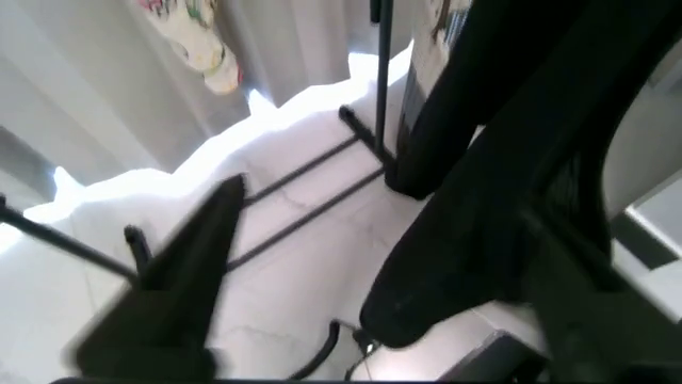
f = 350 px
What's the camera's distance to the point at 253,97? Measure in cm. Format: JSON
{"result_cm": 104.3}
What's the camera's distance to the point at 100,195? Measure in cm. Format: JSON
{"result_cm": 95.6}
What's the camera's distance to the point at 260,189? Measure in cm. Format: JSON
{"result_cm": 97.3}
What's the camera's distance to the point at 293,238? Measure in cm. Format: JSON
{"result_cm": 90.0}
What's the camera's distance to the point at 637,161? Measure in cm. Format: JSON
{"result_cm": 98.3}
